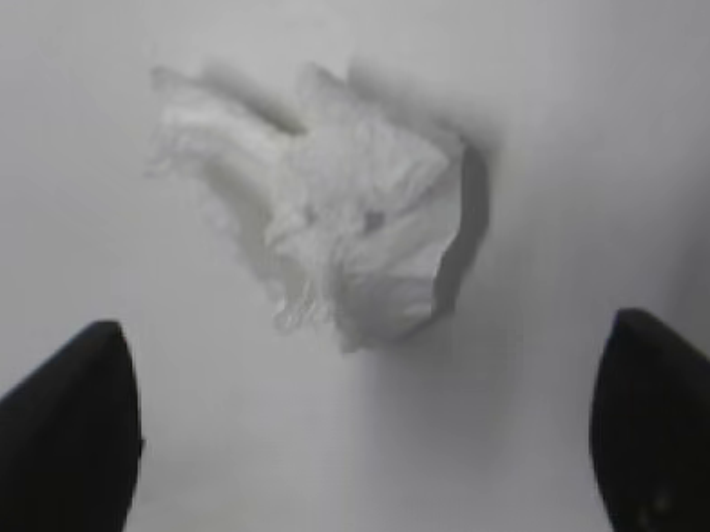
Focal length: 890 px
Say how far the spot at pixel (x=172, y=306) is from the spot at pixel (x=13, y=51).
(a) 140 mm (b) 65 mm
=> b
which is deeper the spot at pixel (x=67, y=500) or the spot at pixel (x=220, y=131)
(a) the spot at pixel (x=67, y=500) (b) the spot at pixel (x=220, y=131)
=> b
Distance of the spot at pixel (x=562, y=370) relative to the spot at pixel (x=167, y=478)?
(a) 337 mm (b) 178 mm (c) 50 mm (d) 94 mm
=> d
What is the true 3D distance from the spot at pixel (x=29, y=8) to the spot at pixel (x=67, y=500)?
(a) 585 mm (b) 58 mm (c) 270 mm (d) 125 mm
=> d
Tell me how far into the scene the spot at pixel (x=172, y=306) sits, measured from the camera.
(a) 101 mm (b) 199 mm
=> b
